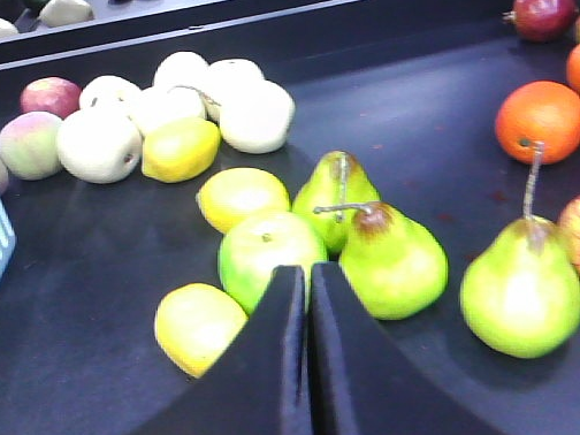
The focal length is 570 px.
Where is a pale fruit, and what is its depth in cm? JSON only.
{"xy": [239, 192], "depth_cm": 49.2}
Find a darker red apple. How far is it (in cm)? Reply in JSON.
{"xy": [53, 94], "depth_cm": 71.5}
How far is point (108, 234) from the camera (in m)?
0.56
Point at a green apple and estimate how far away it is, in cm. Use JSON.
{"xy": [267, 239], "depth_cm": 41.4}
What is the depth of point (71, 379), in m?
0.42
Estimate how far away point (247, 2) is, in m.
0.91
